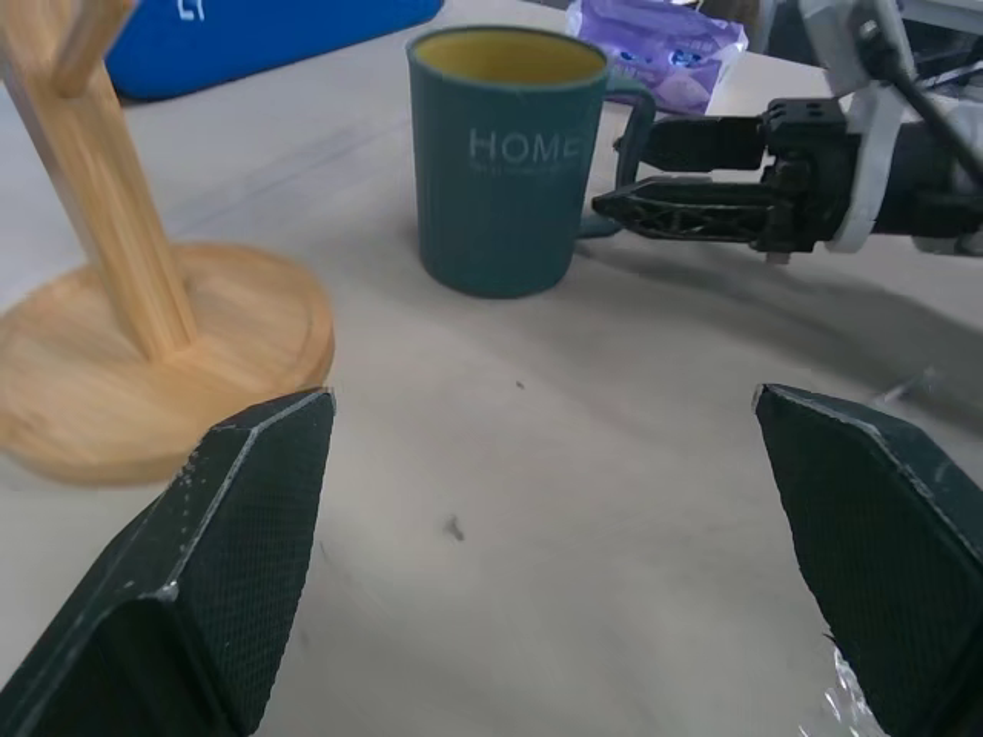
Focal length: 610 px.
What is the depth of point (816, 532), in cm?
8.4
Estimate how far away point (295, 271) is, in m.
0.25
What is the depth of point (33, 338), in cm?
21.5
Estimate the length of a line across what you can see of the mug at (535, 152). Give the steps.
True size ≈ 10.8 cm
Endpoints: (528, 29), (544, 289)
Size in the image = √((544 - 528)² + (289 - 29)²) = 260 px
